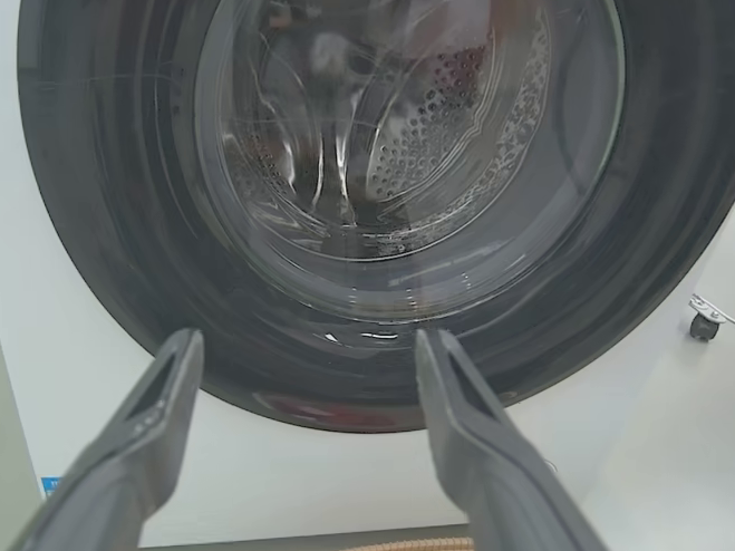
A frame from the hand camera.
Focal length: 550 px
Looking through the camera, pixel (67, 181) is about 33 cm away.
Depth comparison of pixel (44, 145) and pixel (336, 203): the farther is pixel (336, 203).
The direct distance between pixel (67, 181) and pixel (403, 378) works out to 29 cm.
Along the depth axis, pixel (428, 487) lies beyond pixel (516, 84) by 16 cm.
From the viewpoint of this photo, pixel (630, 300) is 47 cm away.
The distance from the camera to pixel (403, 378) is 46 cm.
